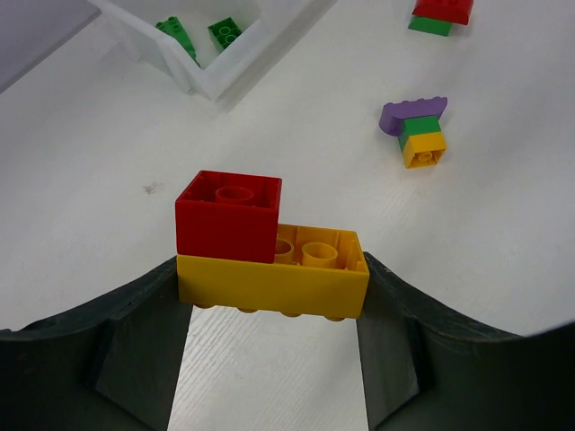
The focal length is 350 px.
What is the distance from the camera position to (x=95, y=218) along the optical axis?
0.360 m

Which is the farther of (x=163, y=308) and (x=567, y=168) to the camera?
(x=567, y=168)

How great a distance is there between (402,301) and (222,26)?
1.391 ft

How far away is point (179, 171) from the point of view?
37.2 cm

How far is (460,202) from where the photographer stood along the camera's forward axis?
1.100 feet

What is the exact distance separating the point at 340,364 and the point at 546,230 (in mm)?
226

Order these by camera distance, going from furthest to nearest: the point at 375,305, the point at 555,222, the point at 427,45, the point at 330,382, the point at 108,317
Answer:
the point at 427,45
the point at 555,222
the point at 330,382
the point at 375,305
the point at 108,317

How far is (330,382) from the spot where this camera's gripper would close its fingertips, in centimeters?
18.6

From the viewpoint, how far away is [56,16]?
466 millimetres

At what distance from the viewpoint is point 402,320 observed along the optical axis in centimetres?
8.0

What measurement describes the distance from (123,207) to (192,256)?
28.6 centimetres

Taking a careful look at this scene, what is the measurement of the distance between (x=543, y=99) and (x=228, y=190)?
403 millimetres

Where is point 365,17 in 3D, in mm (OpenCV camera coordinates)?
(101, -253, 432)

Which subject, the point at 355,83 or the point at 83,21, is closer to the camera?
the point at 355,83

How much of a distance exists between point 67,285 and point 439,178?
0.378 metres

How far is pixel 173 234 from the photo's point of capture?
13.64 inches

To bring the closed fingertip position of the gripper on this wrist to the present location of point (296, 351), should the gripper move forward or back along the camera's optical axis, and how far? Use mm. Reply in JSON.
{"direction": "forward", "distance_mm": 149}

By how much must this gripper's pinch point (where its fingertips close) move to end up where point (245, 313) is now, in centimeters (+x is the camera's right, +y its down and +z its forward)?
(-2.8, 6.6, 16.4)

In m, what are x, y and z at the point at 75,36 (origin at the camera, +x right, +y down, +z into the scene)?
(-0.276, -0.245, 0.460)

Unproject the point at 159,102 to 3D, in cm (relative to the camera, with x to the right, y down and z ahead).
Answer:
(-14.5, -13.8, 40.8)

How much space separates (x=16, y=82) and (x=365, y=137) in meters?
0.439

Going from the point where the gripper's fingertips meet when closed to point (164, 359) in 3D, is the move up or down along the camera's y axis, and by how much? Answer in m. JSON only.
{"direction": "down", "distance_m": 0.027}

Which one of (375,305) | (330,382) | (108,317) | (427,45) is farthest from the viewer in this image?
(427,45)

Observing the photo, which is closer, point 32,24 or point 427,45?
point 427,45

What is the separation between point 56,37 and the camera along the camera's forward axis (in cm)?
47.3

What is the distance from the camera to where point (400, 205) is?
0.339m

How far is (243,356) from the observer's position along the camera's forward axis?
0.986ft
